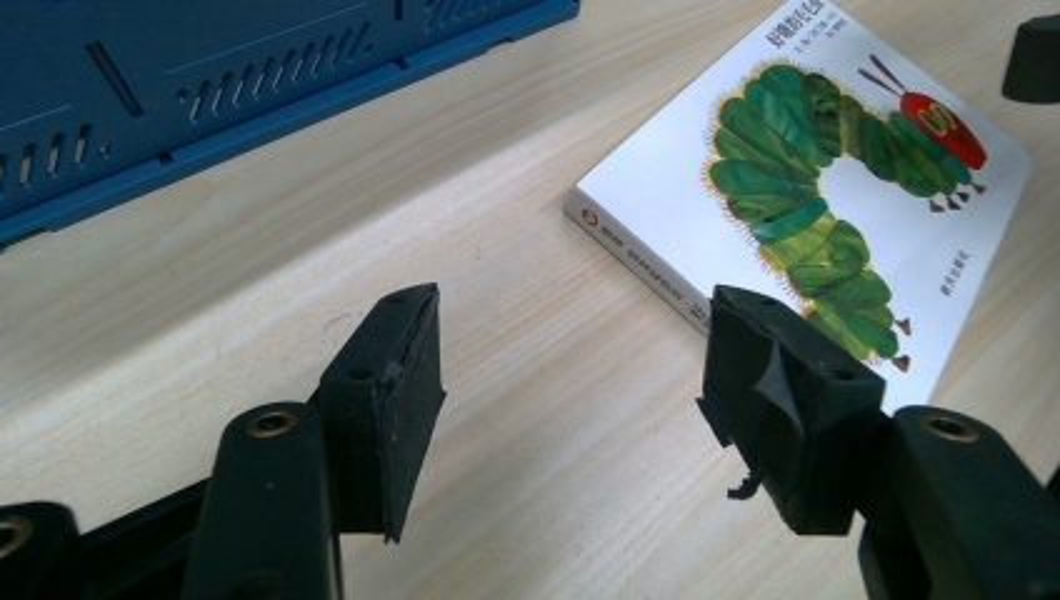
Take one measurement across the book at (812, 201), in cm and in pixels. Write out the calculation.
True size ≈ 13.0 cm
Opposite edges: (675, 97), (966, 317)
Size in pixels = √((966 - 675)² + (317 - 97)²) = 365 px
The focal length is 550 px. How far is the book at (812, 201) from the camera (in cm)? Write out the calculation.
Distance from the camera = focal length · true size / size in pixels = 550 · 13.0 / 365 = 19.6 cm
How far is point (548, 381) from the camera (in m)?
0.165
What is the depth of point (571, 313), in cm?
17.5
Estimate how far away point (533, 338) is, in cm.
16.9
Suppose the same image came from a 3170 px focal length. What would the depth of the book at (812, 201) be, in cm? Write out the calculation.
Distance from the camera = focal length · true size / size in pixels = 3170 · 13.0 / 365 = 112.9 cm
